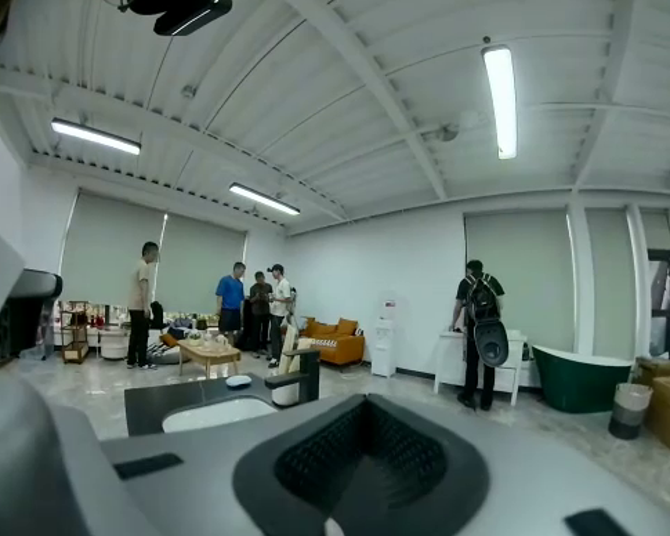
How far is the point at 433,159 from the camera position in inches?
90.09

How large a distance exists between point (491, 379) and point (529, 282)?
153.0cm

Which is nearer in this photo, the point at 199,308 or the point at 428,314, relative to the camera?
the point at 428,314

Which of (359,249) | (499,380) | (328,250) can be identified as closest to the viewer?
(499,380)

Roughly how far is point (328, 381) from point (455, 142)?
332.4 centimetres

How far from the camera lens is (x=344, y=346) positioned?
10.142ft

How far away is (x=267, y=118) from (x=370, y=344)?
343.6 cm

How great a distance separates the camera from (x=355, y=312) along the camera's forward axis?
363.9 centimetres

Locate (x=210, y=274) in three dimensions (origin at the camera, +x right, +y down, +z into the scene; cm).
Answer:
(-263.7, 8.7, 419.8)

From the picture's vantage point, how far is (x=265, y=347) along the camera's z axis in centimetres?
424.7

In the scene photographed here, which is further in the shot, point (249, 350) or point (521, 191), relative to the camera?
point (249, 350)

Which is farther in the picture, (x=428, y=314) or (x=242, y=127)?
(x=428, y=314)

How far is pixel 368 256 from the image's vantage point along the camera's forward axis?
3.72 metres

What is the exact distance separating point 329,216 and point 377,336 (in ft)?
8.68

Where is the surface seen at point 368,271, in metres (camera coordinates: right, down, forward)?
(0.582, 0.056, 3.650)

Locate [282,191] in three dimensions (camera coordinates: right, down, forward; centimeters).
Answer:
(-91.3, -132.0, 354.7)

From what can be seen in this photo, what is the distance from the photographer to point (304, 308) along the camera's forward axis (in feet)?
14.69

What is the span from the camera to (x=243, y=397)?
584mm

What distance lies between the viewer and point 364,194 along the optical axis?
3402 mm

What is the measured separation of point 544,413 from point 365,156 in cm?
356.6

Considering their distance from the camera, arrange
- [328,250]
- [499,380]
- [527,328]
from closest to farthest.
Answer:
[499,380] < [527,328] < [328,250]

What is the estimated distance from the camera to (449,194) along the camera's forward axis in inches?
107.84

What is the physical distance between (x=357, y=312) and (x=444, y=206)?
2327 mm
